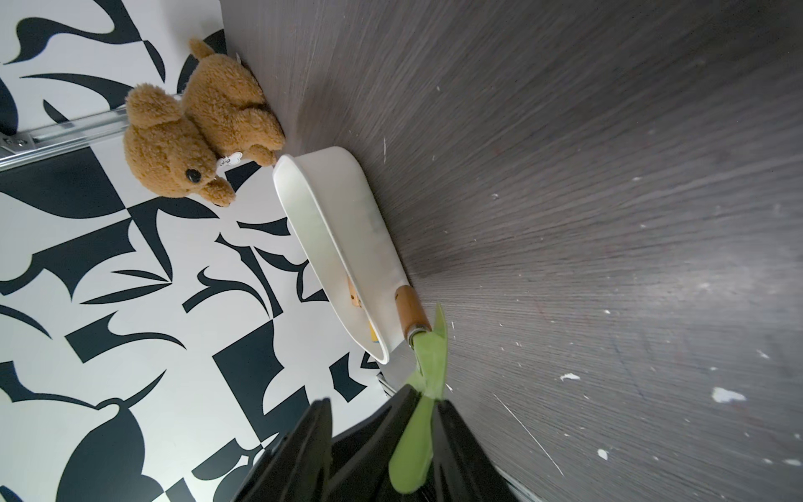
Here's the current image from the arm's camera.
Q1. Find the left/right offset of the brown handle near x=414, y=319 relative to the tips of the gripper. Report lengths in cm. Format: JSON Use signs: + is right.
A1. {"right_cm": 2.1}

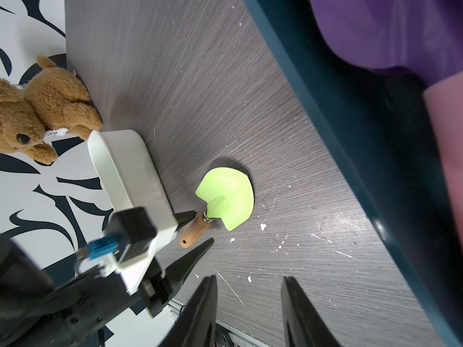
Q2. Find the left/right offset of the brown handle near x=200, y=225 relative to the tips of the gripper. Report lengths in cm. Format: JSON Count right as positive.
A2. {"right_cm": -8.0}

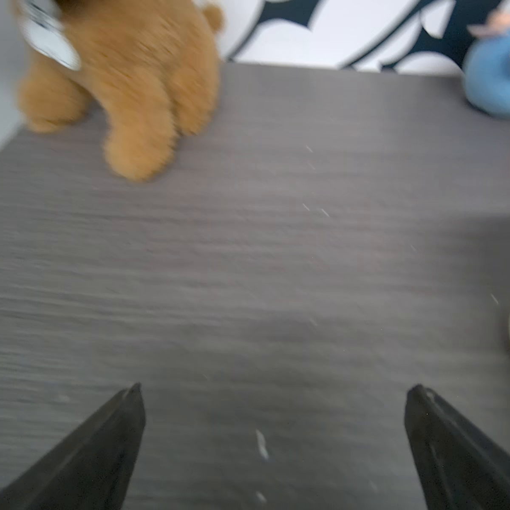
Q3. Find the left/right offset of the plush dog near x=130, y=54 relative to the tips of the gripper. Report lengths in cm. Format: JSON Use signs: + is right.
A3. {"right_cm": -9.4}

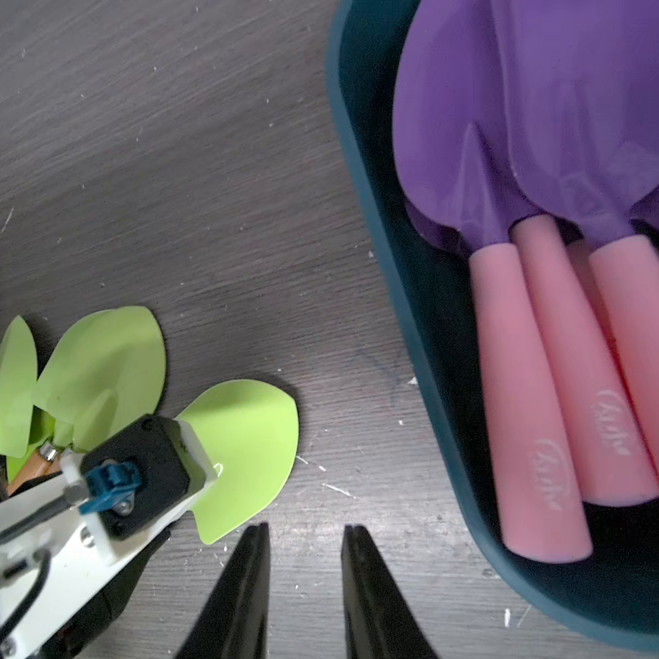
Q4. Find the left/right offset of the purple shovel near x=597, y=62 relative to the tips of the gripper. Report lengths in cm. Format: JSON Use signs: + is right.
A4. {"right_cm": 10.1}

